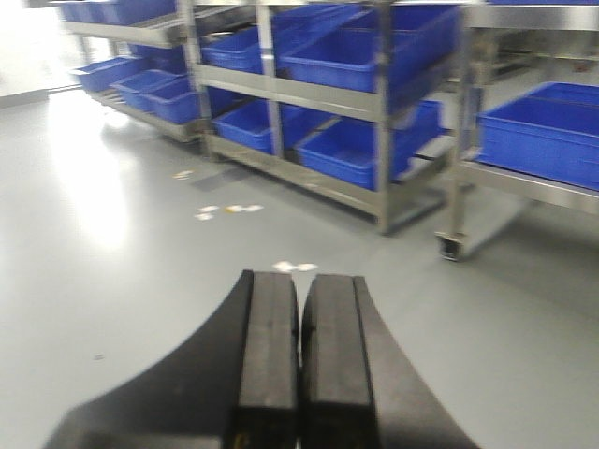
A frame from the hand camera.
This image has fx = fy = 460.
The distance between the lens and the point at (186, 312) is 59 inches.
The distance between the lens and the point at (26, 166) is 110 inches.
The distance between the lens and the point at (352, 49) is 81 inches.
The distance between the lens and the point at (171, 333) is 56 inches.
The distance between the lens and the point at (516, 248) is 66 inches.
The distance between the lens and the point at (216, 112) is 103 inches.
